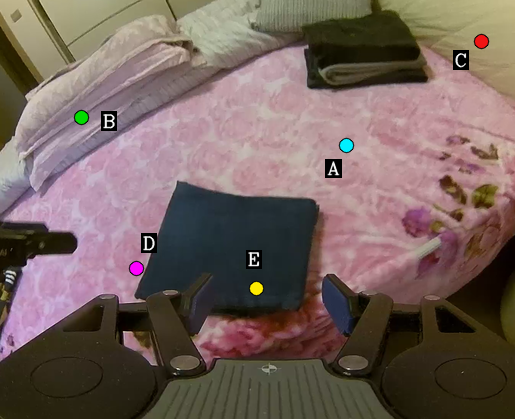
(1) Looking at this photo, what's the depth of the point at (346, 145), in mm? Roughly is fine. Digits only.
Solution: 565
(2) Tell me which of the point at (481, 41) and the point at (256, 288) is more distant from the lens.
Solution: point at (481, 41)
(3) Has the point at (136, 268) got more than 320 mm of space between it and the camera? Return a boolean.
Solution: True
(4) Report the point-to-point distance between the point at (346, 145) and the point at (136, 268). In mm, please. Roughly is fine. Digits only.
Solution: 506
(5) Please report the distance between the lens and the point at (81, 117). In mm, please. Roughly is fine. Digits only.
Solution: 795
